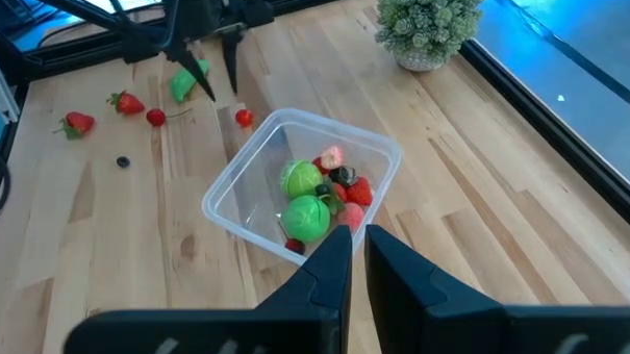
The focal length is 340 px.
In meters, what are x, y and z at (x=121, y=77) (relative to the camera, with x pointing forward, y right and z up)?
(0.633, -0.357, 0.183)

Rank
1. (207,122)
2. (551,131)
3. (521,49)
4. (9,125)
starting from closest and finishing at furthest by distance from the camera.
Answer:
1. (551,131)
2. (207,122)
3. (9,125)
4. (521,49)

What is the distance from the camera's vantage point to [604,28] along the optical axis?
2150 millimetres

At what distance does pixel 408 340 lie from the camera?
65mm

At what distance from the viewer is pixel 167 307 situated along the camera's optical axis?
36.5 centimetres

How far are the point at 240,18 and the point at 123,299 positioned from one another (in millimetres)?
362

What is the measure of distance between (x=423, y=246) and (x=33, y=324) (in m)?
0.433

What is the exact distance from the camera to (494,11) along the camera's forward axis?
213.6 centimetres

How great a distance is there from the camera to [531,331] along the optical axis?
0.034 metres

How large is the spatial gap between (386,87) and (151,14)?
581 mm

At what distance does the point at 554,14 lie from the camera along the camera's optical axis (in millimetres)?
2323

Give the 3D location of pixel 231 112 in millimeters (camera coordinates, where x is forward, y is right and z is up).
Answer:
(545, -132, 102)

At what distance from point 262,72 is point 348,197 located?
31.7 centimetres

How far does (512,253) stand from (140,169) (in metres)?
0.494

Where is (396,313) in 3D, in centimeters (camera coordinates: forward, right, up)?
(7.2, 1.8, -3.0)

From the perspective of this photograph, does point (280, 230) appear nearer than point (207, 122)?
Yes

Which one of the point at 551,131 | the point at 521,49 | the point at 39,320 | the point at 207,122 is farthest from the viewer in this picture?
the point at 521,49

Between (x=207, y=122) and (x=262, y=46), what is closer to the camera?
(x=207, y=122)

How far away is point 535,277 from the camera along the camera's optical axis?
0.347 metres

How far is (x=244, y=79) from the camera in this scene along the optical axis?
596 mm

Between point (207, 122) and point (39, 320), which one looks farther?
point (207, 122)

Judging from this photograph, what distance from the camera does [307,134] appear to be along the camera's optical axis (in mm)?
479

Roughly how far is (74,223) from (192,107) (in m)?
0.237
